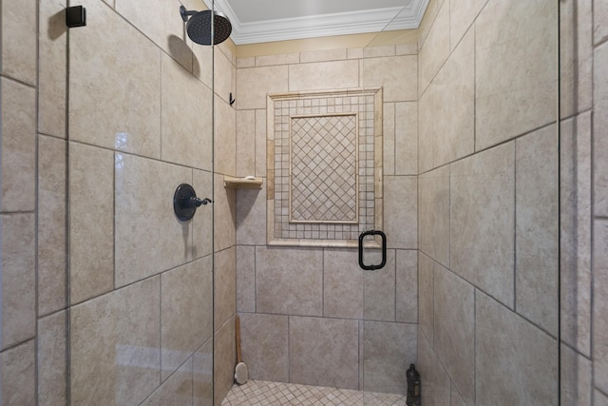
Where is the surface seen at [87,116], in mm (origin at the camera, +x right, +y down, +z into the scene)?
(-532, -213, 632)

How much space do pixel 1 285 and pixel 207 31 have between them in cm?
100

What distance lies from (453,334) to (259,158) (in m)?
1.32

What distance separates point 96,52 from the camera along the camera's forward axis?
645 mm

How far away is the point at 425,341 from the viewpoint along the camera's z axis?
1.24m

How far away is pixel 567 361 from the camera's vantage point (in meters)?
0.49

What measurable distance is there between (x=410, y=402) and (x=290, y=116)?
1.68 meters

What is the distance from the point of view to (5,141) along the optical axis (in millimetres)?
478

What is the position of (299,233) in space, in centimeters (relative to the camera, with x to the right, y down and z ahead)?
(-3, 19, 159)

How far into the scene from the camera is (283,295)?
1606mm

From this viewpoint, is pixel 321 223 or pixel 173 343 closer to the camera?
pixel 173 343

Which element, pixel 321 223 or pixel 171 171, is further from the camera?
pixel 321 223

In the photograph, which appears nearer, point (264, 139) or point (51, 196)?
point (51, 196)

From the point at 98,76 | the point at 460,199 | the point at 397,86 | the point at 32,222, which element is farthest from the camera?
the point at 397,86

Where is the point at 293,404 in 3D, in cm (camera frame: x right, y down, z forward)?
(-6, 113, 144)

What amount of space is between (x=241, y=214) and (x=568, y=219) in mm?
1474

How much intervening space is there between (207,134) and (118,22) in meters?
0.45

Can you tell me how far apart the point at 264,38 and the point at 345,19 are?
1.66ft

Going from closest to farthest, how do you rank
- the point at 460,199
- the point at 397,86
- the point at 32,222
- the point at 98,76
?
the point at 32,222 → the point at 98,76 → the point at 460,199 → the point at 397,86

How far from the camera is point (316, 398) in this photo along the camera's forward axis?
1460 mm

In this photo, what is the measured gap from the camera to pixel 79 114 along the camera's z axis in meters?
0.61

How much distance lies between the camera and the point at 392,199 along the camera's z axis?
1.43 metres

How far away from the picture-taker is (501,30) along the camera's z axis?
2.18ft
